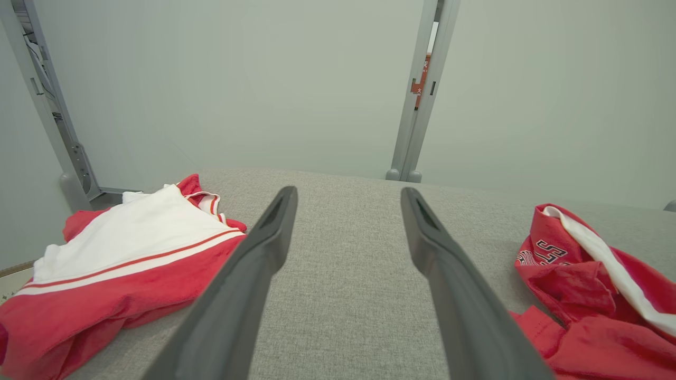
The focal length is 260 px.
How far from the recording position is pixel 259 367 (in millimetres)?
177

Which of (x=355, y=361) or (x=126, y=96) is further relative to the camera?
(x=126, y=96)

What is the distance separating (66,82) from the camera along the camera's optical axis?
67.4 centimetres

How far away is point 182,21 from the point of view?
1.987ft

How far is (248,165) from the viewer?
2.570 ft

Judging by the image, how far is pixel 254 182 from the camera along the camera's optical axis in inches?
15.61

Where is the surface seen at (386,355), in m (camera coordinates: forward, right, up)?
(0.189, 0.036, -0.130)

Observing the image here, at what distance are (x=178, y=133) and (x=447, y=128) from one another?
766 mm

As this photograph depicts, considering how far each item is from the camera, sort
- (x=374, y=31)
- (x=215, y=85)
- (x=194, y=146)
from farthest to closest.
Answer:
(x=194, y=146)
(x=215, y=85)
(x=374, y=31)

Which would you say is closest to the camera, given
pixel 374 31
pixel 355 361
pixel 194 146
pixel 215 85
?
pixel 355 361

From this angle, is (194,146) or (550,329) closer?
(550,329)

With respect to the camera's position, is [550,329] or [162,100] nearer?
[550,329]

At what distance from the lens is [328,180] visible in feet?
1.40

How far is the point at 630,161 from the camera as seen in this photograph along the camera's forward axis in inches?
29.00

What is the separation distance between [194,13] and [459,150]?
770 mm

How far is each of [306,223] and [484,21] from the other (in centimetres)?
63.3

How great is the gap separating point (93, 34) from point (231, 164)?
468 millimetres

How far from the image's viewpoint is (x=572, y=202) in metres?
0.45

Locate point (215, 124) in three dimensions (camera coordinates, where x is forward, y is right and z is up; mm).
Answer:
(725, -349, 161)

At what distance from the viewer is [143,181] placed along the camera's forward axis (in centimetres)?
81.7

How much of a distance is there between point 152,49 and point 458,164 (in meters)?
0.89

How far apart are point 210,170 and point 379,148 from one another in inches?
18.33

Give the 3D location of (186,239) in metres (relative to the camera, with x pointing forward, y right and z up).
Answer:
(0.234, -0.140, -0.054)
